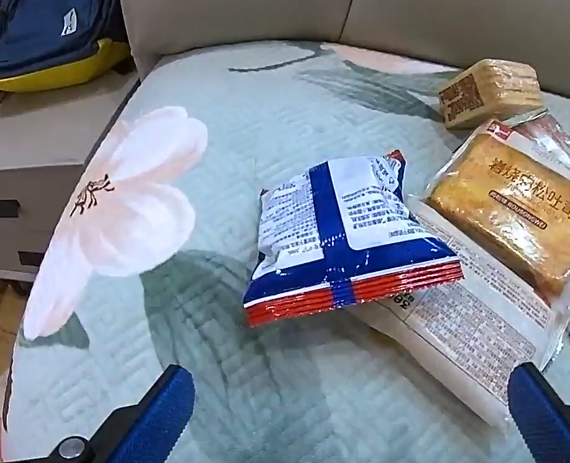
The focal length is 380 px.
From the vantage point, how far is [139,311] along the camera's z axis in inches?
7.79

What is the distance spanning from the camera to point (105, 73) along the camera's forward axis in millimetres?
506

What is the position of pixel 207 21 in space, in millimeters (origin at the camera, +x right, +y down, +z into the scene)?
(-82, -204, 334)

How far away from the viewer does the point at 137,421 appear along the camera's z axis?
0.080 metres

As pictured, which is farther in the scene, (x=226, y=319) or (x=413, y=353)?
(x=226, y=319)

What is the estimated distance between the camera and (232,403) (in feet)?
0.556

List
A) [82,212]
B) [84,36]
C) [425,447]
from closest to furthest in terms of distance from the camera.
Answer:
[425,447] → [82,212] → [84,36]

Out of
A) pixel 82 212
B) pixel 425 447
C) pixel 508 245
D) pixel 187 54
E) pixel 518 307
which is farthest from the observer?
pixel 187 54

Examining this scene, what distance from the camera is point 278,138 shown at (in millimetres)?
274

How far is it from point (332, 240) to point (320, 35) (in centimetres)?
27.3

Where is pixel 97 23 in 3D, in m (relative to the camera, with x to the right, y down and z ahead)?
(-0.249, -0.266, 0.402)

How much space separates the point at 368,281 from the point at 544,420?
88 mm

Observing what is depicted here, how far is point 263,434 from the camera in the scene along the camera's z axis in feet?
0.527

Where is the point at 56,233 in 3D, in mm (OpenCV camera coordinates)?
(-164, -2, 241)

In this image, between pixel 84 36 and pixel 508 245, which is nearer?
pixel 508 245

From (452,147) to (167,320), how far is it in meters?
0.236

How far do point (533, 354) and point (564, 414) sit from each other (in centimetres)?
11.4

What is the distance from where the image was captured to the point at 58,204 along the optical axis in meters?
0.451

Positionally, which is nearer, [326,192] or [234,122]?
[326,192]

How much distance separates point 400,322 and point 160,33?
0.349m

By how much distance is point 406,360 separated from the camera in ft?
0.590

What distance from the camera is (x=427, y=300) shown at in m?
0.171

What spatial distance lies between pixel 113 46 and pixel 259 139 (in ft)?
1.118
